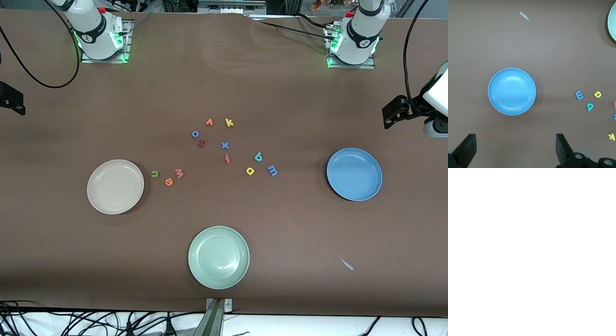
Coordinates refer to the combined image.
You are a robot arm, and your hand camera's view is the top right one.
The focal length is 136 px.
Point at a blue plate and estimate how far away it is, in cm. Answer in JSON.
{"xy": [512, 92], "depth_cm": 57.9}
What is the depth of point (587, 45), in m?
0.56
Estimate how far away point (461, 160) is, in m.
0.12
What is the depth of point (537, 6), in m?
0.54
